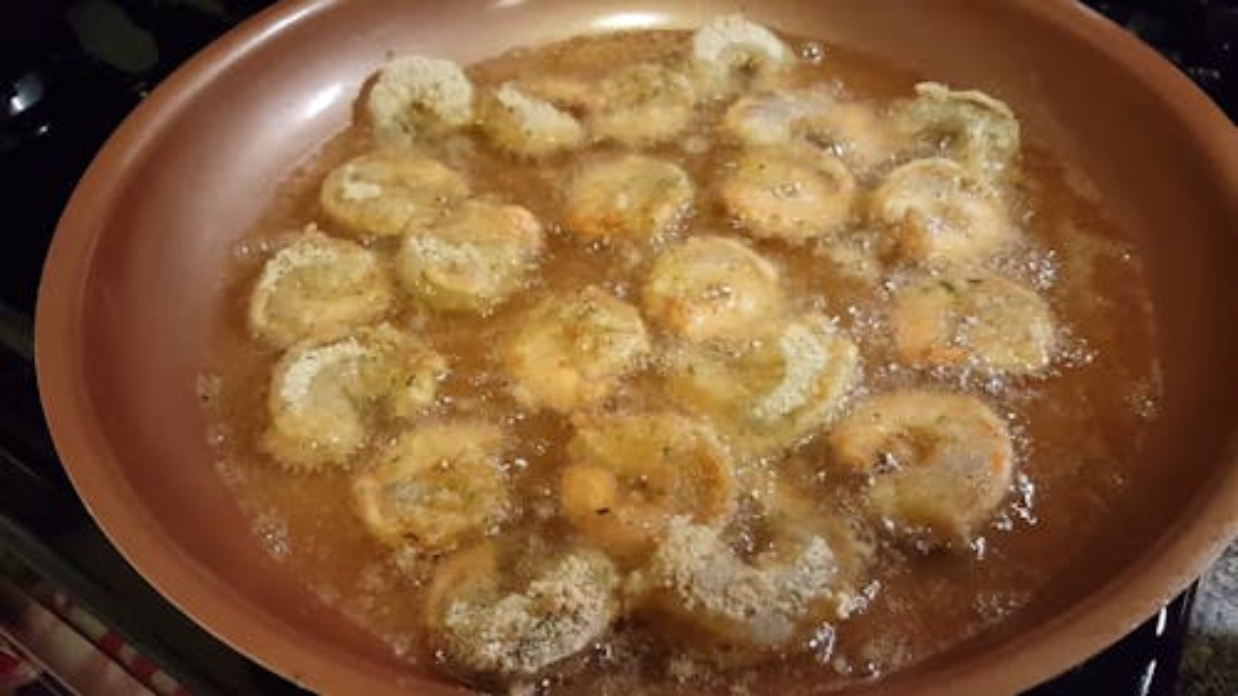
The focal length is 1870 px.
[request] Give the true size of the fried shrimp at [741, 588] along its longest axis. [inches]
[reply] It's 2.1 in long.
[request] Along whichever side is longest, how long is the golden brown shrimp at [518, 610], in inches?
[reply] It measures roughly 1.8 in.
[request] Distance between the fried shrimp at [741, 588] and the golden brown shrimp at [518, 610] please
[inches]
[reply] Around 2.1 in, point to point.
